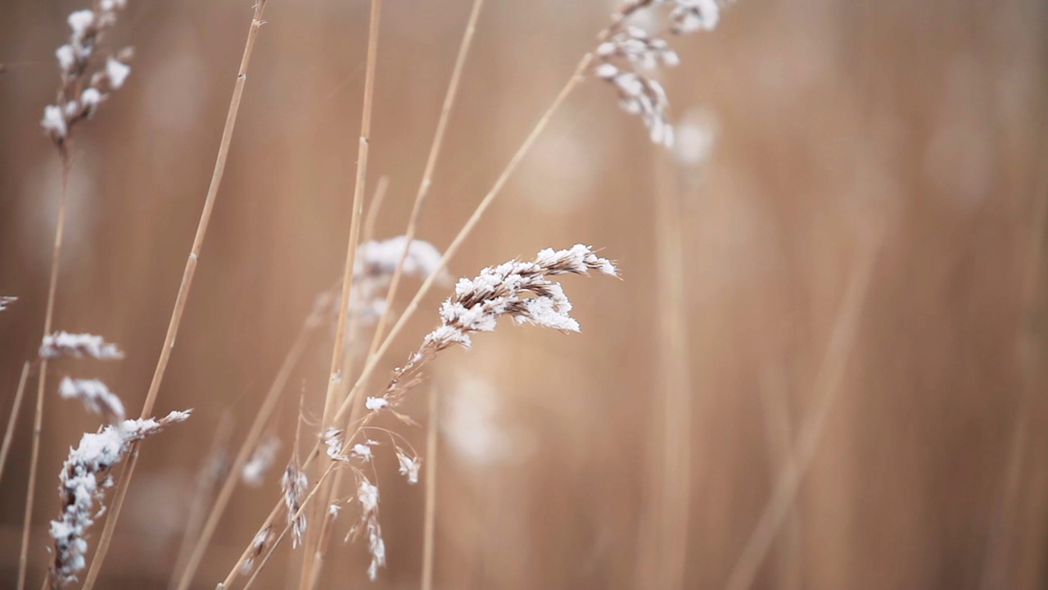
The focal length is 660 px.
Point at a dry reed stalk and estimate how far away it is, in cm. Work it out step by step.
Location: (444, 260)
Endpoints: (223, 583), (616, 13)
Span in the image = sqrt((616 - 223)^2 + (583 - 13)^2) = 692 px
Physical span ≈ 47.6 cm
Depth = focal length * physical span / span in the image = 660 * 47.6 / 692 = 45.4 cm
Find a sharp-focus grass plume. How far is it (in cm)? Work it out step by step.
Location: (458, 329)
Endpoints: (295, 524), (571, 247)
Span in the image = sqrt((571 - 295)^2 + (524 - 247)^2) = 391 px
Physical span ≈ 22.8 cm
Depth = focal length * physical span / span in the image = 660 * 22.8 / 391 = 38.5 cm
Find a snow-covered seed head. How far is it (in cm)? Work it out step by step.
Location: (513, 296)
Endpoints: (408, 363), (608, 260)
Span in the image = sqrt((608 - 408)^2 + (363 - 260)^2) = 225 px
Physical span ≈ 13.0 cm
Depth = focal length * physical span / span in the image = 660 * 13.0 / 225 = 38.1 cm
